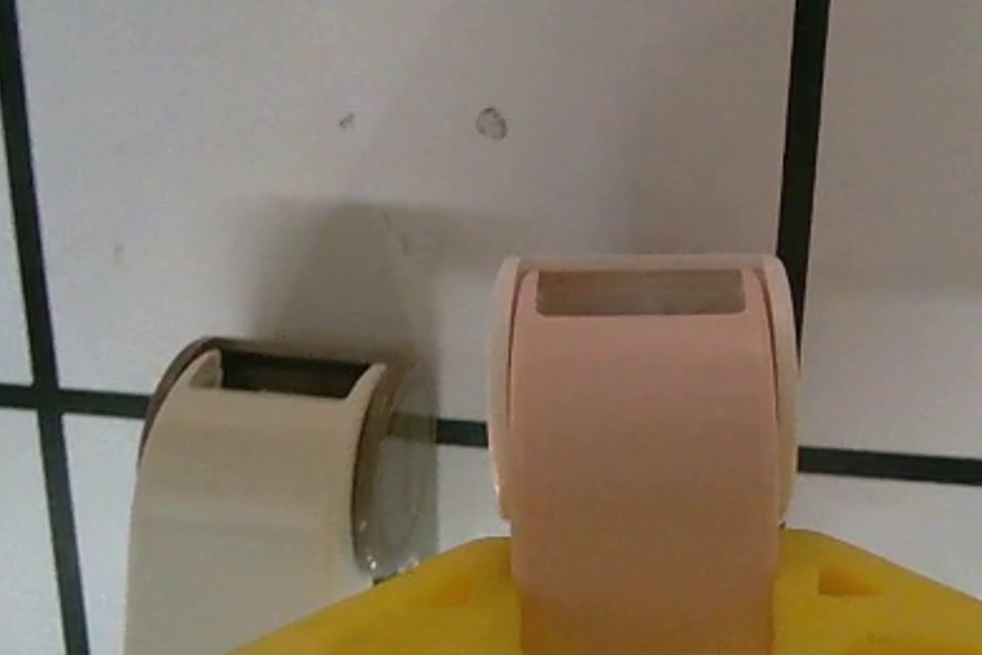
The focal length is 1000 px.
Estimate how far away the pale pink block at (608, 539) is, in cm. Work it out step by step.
Physical span ≈ 2.2 cm
Edge pixels: (512, 539), (779, 539)
Span in the image = 779 - 512 = 267 px
Distance from the camera = focal length · physical span / span in the image = 1000 · 2.2 / 267 = 8.2 cm
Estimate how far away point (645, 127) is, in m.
0.119
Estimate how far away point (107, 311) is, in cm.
13.2
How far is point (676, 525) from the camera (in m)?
0.080
